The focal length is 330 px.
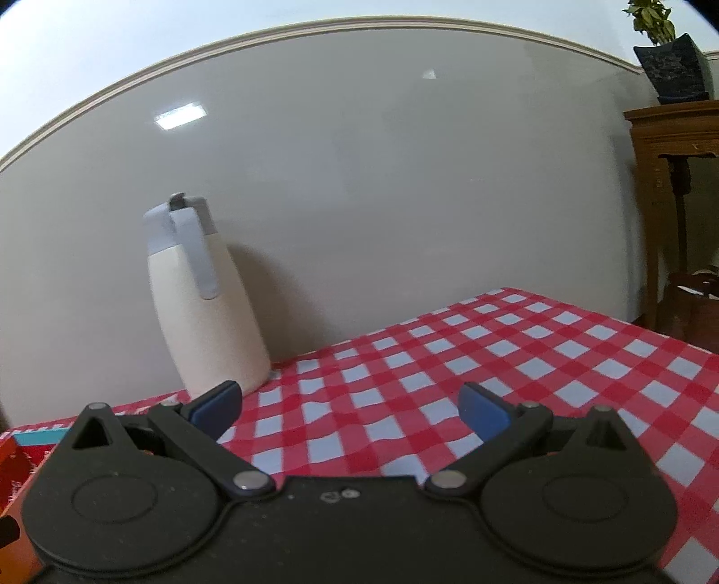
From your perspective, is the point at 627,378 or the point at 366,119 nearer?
the point at 627,378

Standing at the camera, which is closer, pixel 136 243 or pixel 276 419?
pixel 276 419

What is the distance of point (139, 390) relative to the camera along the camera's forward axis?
19.92 inches

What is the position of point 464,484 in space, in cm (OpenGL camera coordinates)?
(2.2, -3.4, -5.4)

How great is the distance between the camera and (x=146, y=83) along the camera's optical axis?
402mm

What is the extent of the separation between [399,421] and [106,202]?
0.55 m

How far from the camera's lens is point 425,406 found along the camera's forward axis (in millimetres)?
303

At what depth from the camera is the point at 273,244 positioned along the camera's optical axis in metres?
0.51

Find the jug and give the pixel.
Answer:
(202, 297)

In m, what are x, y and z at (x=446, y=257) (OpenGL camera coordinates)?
(0.167, 0.082, -0.565)

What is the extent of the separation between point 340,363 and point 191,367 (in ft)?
0.64

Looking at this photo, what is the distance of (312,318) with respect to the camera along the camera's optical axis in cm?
54.0

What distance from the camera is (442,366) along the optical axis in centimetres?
36.3

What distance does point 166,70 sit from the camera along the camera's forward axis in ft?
1.32

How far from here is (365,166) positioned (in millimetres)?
509

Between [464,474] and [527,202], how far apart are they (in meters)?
0.66

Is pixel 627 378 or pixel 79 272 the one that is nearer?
pixel 627 378

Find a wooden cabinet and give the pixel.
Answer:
(674,202)

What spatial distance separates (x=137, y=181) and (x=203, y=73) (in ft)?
0.70
